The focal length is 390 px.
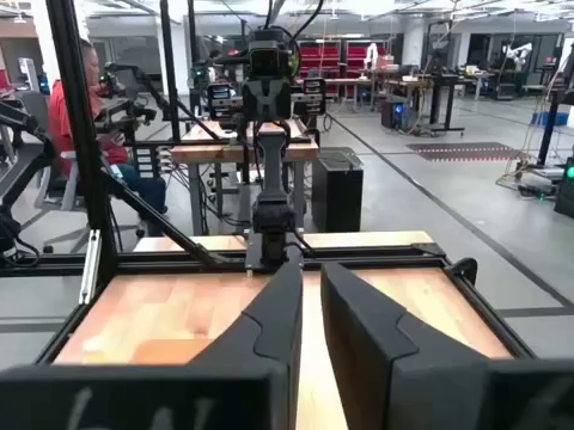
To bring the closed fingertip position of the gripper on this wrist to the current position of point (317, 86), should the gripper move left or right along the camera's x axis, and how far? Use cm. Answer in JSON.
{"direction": "right", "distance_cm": 4.3}

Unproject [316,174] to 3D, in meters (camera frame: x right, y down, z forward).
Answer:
(0.188, -0.259, 2.506)

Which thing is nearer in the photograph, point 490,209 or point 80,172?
point 80,172

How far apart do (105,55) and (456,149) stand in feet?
13.30

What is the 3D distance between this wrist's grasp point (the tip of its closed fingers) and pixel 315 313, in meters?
0.61

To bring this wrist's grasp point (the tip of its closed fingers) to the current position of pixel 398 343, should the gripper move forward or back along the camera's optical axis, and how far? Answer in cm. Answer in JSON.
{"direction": "back", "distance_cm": 4.6}

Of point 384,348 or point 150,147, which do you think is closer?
point 384,348

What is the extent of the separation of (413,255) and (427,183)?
112.70 inches

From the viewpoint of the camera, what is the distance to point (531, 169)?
3.44 meters

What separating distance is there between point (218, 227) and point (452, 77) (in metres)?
4.02

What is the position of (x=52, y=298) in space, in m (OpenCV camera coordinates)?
(-1.210, 0.428, 1.951)

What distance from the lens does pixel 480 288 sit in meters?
2.01

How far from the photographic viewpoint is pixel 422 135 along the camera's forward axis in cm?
505.9

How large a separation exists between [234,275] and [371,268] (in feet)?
0.95

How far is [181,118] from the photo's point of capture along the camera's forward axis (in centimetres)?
216.1

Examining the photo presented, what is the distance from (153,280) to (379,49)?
5017 millimetres

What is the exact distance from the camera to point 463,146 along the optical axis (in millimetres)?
4593

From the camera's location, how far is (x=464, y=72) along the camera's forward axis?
16.900 ft

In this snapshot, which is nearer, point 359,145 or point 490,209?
point 490,209

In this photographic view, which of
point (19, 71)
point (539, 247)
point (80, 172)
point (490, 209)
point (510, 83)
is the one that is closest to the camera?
point (80, 172)

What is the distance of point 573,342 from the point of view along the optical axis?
164.6 centimetres

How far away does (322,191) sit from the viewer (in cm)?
241.1

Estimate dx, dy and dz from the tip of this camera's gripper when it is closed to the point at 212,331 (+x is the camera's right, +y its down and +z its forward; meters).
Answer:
(-0.135, 0.178, 0.541)

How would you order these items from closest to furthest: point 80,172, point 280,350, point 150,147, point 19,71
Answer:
point 280,350 < point 80,172 < point 150,147 < point 19,71

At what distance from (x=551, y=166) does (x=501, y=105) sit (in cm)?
276.0

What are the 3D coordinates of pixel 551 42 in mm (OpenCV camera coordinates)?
(3499, -2283, 5122)

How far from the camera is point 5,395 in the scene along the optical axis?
0.03 m
